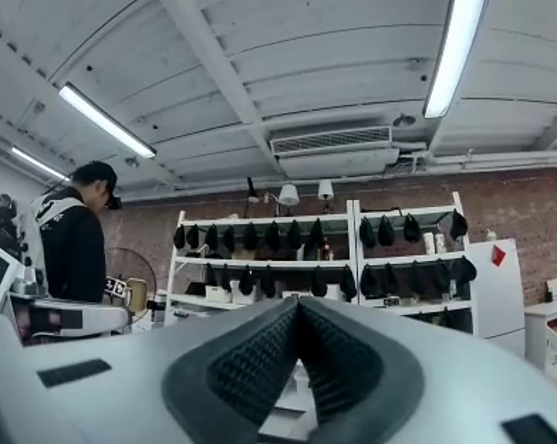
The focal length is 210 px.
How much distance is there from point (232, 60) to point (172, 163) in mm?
2370

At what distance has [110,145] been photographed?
2909 millimetres

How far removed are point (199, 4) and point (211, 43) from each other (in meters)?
0.306

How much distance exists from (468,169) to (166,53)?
357.0 centimetres

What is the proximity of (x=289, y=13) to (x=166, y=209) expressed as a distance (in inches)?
143.20

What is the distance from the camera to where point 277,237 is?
2134mm

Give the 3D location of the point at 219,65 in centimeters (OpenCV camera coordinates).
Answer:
(-51.3, -125.9, 147.7)

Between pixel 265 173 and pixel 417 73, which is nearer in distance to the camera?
pixel 417 73

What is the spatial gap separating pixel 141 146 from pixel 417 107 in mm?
3121

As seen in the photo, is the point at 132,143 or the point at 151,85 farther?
the point at 132,143

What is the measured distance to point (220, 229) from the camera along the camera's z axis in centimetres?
246.8

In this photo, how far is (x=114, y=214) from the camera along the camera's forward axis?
14.257 ft

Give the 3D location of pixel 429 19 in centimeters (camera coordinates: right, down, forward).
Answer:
(107.7, -145.9, 92.1)

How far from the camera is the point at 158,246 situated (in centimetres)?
362.1

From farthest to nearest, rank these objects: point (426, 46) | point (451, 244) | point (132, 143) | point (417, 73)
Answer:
point (132, 143) > point (451, 244) > point (417, 73) > point (426, 46)

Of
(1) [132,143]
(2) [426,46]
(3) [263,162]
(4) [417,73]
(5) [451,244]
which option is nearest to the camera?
(2) [426,46]

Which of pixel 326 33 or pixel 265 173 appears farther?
pixel 265 173

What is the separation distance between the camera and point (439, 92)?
3.827ft

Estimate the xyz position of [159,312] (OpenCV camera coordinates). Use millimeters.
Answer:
(-1643, 1276, 2760)

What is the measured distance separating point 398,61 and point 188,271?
140.24 inches

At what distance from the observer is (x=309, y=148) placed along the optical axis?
2.267m

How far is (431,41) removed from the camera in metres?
1.093

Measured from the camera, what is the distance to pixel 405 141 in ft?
7.736
